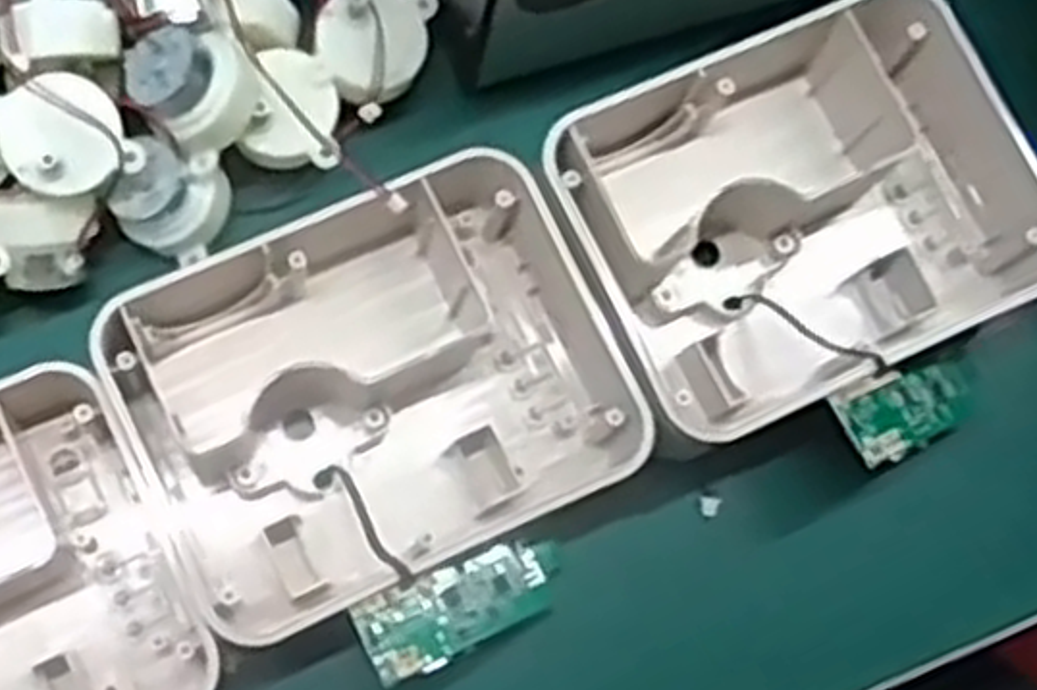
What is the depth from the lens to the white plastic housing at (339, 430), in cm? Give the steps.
Edges: (161, 498), (594, 295)
Actual size parallel to the image plane ≈ 13.1 cm
Size in the image = √((594 - 161)² + (498 - 295)²) = 478 px
Focal length ≈ 1390 px
Distance = focal length × actual size / size in the image = 1390 × 13.1 / 478 = 38.1 cm
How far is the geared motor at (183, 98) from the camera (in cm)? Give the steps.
Edges: (124, 88), (259, 88)
Actual size parallel to the image plane ≈ 3.7 cm
Size in the image = 259 - 124 = 135 px
Distance = focal length × actual size / size in the image = 1390 × 3.7 / 135 = 38.1 cm
